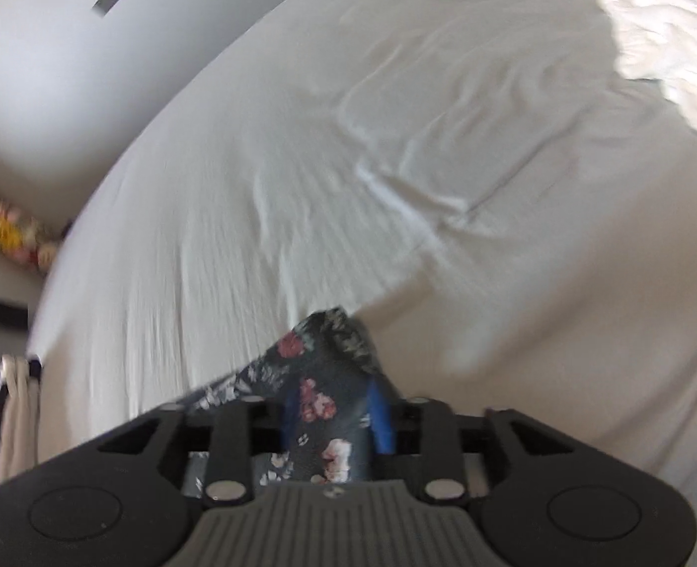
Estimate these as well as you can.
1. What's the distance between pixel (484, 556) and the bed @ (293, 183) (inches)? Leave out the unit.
12.6
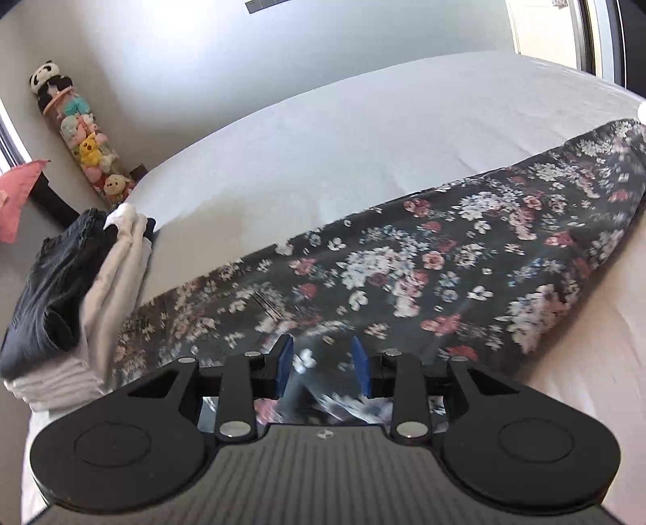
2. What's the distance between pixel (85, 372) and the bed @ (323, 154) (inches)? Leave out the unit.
19.7
